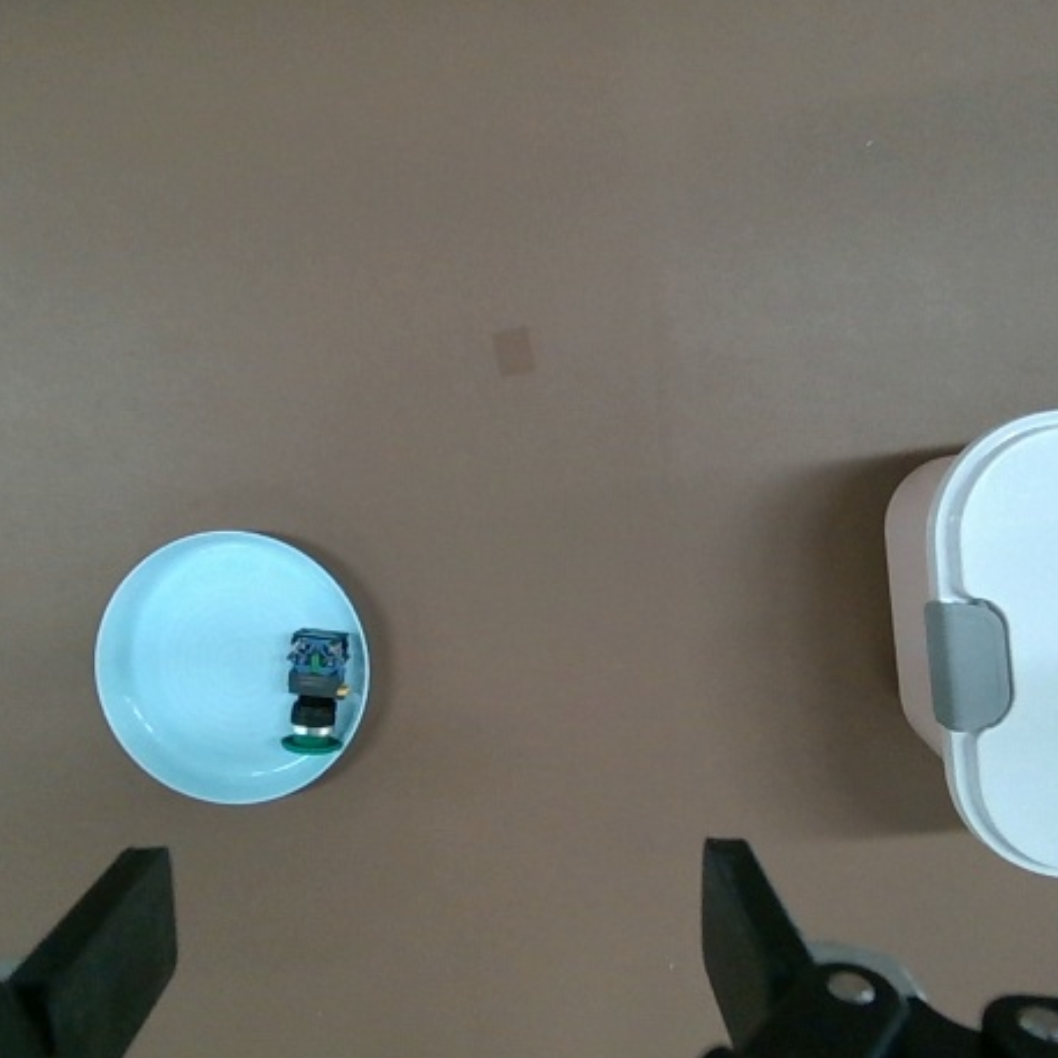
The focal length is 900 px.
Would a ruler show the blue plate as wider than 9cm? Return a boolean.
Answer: true
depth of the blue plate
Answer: It's about 61.2cm away.
